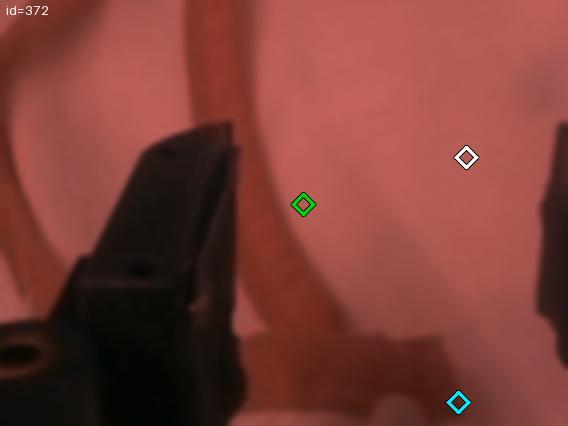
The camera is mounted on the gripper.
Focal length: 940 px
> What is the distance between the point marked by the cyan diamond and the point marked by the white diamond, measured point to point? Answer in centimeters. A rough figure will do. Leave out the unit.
5
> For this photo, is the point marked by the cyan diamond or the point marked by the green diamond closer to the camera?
point marked by the cyan diamond
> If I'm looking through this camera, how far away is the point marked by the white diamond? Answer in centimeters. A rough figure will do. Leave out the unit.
17
